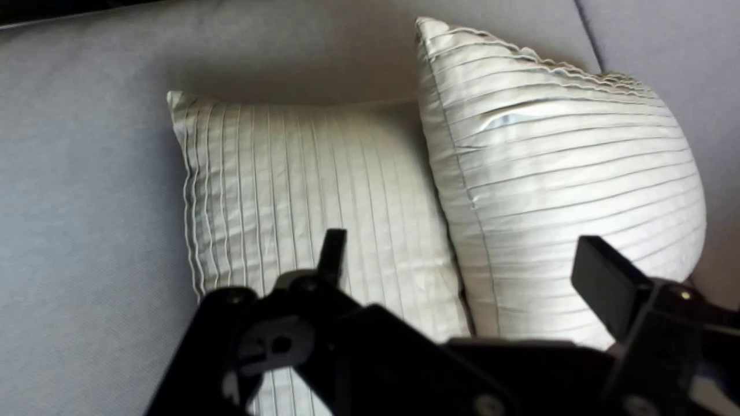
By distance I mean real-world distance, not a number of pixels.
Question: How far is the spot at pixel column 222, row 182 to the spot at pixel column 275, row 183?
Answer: Roughly 45 mm.

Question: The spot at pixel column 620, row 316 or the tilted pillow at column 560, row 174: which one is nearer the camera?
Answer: The spot at pixel column 620, row 316.

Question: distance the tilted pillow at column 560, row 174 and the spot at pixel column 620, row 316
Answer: Roughly 196 mm.

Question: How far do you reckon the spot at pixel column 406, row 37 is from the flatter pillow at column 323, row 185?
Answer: Roughly 289 mm.

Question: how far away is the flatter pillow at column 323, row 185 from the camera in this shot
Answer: Roughly 334 mm.

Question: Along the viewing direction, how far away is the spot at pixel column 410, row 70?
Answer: Roughly 521 mm.

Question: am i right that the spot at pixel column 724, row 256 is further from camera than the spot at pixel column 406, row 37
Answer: Yes.

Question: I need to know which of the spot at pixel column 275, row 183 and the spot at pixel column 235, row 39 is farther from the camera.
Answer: The spot at pixel column 235, row 39.

